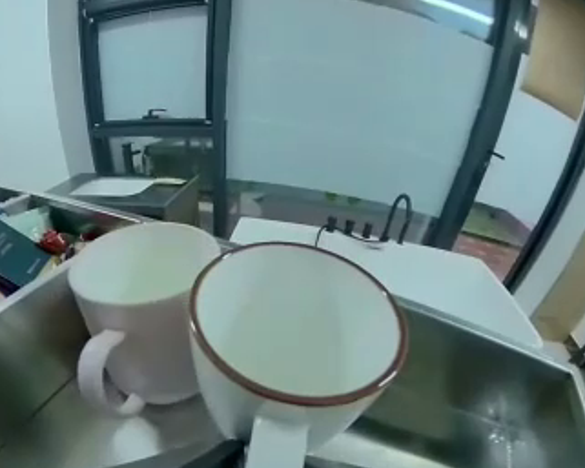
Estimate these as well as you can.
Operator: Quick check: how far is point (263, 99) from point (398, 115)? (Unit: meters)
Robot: 0.85
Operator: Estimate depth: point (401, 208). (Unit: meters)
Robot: 1.98
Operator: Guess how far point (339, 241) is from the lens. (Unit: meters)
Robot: 1.49
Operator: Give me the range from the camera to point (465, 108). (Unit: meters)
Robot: 1.68
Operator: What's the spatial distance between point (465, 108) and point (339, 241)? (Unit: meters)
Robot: 1.26
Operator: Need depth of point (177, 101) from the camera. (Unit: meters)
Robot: 1.75
